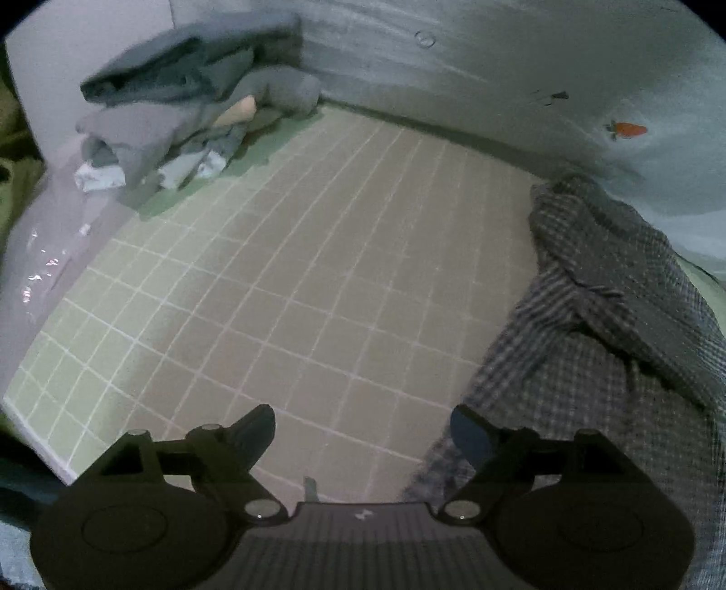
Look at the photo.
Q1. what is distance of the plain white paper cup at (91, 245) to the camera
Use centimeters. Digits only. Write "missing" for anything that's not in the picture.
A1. missing

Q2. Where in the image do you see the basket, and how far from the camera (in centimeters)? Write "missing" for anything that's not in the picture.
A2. missing

Q3. Give a pixel on the gridded mat, and its distance along the optical axis in centimeters. Write "missing" for anything that's not in the picture.
A3. (291, 291), 29.5 centimeters

Q4. Depth reading at the checked shirt at (604, 345) (centimeters)? Digits only. Write "missing" for anything that's not in the picture.
A4. 29.2

